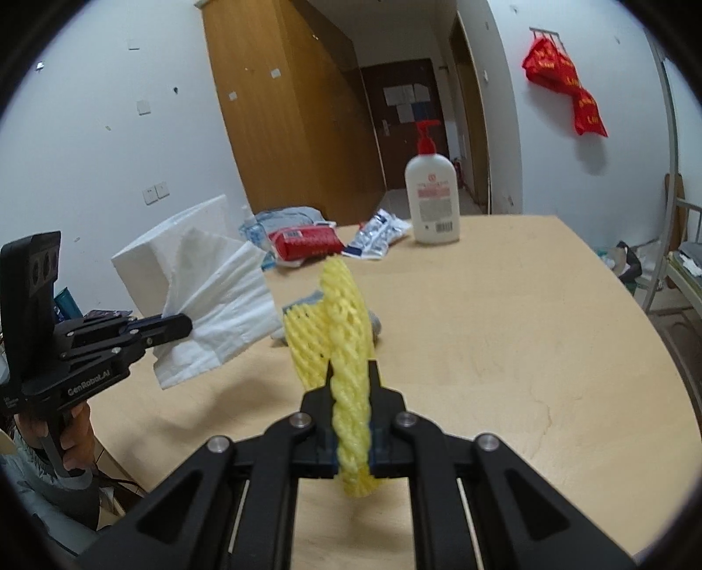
Operator: Which object has the greater depth, pixel (170, 453) or pixel (497, 165)?
Robot: Pixel (497, 165).
Operator: Is it pixel (261, 350) or pixel (251, 452) that's closer to the camera?
Robot: Pixel (251, 452).
Operator: What's the distance to pixel (462, 310) from the camera position? [centimetres]
Robot: 28 cm.
